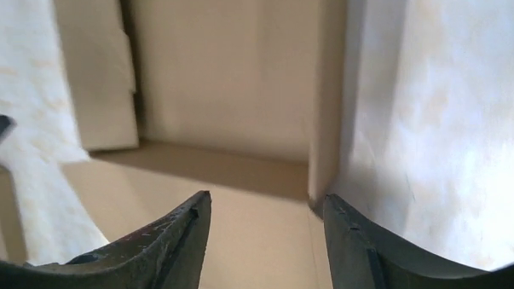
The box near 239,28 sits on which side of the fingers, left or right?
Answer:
Left
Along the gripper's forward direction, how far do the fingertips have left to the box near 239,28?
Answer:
19 centimeters
